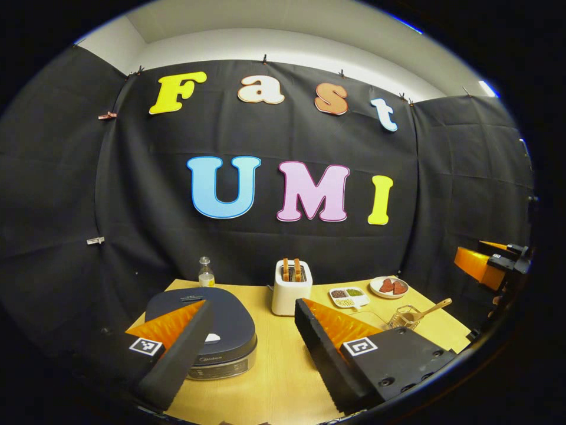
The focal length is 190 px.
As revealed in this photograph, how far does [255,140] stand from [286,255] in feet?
2.071

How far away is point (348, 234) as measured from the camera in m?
0.933

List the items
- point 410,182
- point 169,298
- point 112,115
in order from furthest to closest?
point 410,182, point 112,115, point 169,298

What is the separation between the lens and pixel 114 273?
0.616 meters

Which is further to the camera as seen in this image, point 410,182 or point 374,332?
point 410,182

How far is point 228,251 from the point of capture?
0.823m

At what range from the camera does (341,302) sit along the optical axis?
0.660m

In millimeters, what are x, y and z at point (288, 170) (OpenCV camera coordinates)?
(27, -218, 857)

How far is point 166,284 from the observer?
761 mm

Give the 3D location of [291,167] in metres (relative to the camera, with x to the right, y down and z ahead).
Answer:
(0.044, -0.238, 0.858)

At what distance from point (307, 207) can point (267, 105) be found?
0.601m

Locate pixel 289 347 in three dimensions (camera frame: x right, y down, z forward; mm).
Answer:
(40, 440, 414)

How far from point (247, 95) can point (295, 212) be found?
71.4 cm

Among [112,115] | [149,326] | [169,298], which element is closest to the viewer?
[149,326]

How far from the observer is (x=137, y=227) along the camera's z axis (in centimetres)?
70.7

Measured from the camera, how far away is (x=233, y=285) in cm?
79.2

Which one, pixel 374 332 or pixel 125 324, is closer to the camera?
pixel 374 332

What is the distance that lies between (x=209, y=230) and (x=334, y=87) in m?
1.131

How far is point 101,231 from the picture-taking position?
1.936 ft

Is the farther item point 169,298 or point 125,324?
point 125,324

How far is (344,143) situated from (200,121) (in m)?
0.718

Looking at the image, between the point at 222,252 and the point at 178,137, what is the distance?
25.93 inches

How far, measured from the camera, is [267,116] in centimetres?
80.4
